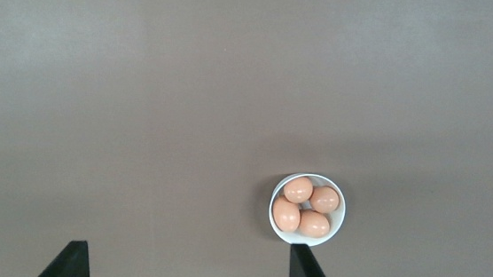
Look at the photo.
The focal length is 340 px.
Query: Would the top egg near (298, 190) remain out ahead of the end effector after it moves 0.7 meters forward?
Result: no
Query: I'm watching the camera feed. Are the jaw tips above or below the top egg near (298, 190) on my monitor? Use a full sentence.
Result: The jaw tips appear below the top egg near (298, 190) in the picture.
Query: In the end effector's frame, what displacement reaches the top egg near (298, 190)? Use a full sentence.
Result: In the end effector's own frame, reaching the top egg near (298, 190) takes a move of 0.14 meters right, 0.08 meters down and 0.35 meters forward.
